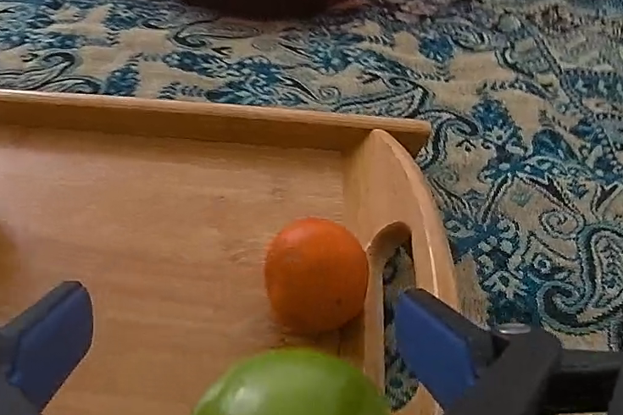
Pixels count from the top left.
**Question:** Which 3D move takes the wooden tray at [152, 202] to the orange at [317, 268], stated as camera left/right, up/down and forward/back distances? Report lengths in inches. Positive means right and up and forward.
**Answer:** +2.6, -0.6, -3.0

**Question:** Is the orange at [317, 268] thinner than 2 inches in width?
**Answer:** Yes.

